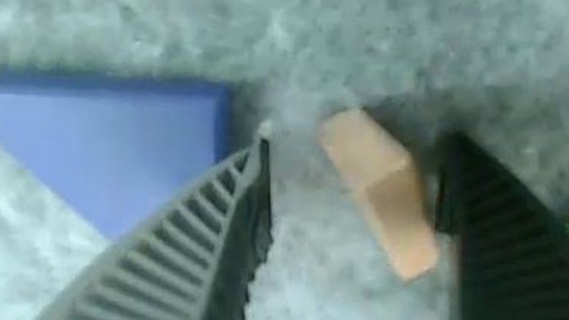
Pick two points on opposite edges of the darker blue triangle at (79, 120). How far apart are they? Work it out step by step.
Actual size ≈ 2.7 cm
Opposite edges: (74, 210), (83, 72)
Size in the image = √((83 - 74)² + (210 - 72)²) = 138 px
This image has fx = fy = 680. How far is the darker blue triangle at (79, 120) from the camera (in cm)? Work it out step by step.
Depth = focal length × actual size / size in the image = 680 × 2.7 / 138 = 13.3 cm
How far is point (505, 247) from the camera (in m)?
0.095
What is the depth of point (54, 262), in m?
0.140
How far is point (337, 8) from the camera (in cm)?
11.5
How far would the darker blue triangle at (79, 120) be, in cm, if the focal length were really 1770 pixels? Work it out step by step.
Depth = focal length × actual size / size in the image = 1770 × 2.7 / 138 = 34.6 cm
